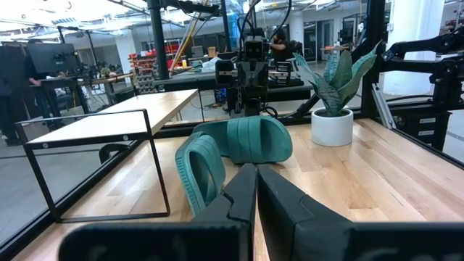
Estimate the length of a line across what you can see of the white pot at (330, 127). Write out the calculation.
Actual span ≈ 9.0 cm
Opposite edges: (311, 126), (352, 128)
Apparent span = √((352 - 311)² + (128 - 126)²) = 41 px
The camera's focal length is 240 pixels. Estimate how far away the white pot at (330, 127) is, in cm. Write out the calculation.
Distance from the camera = focal length × actual span / apparent span = 240 × 9.0 / 41 = 52.7 cm
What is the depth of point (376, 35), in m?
0.659
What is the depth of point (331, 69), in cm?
52.3
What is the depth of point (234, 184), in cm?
8.1
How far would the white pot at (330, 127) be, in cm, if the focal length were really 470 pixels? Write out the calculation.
Distance from the camera = focal length × actual span / apparent span = 470 × 9.0 / 41 = 103.2 cm
